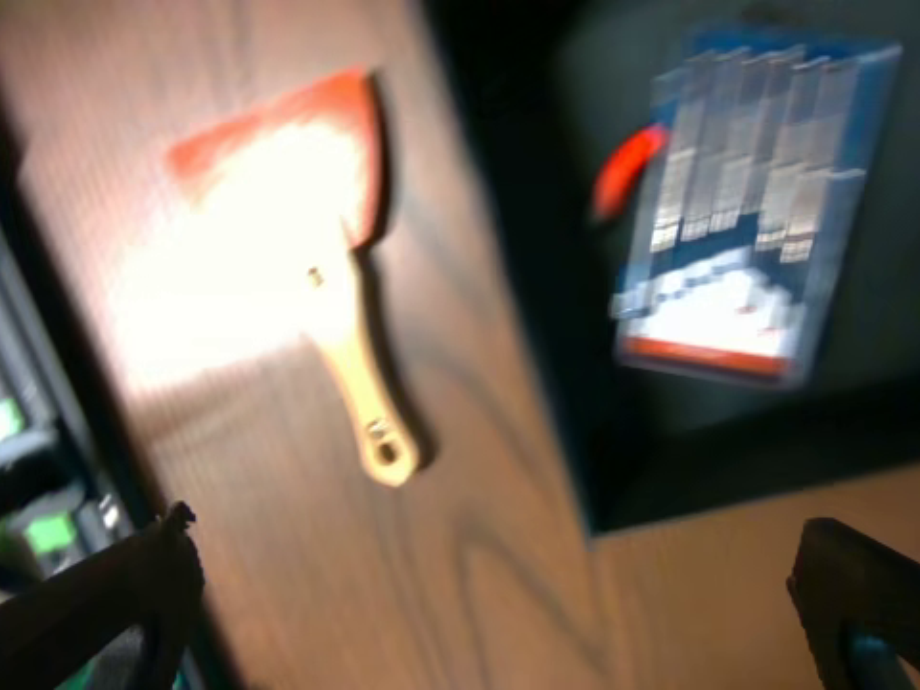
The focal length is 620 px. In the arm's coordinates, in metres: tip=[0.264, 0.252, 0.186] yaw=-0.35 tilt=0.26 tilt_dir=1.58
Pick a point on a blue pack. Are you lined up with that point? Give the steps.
Blue pack: at (748, 211)
Spot straight below the gripper: (525, 380)
Gap right in the image ≈ 0.084 m
Gap up in the image ≈ 0.057 m
Image right, in the arm's axes = (cos(yaw), sin(yaw)) = (cos(-0.35), sin(-0.35)) = (0.939, -0.343)
Image up, in the arm's axes = (-sin(yaw), cos(yaw)) = (0.343, 0.939)
Move = gap right × image right + gap up × image up = 0.084 × (0.939, -0.343) + 0.057 × (0.343, 0.939) = (0.098, 0.025) m
New position = tip + move = (0.264, 0.252) + (0.098, 0.025) = (0.362, 0.277) m
Length of the move = √(0.098² + 0.025²) = 0.101 m
Lined up (within 0.02 m)? 0.101 ≥ 0.02, so no
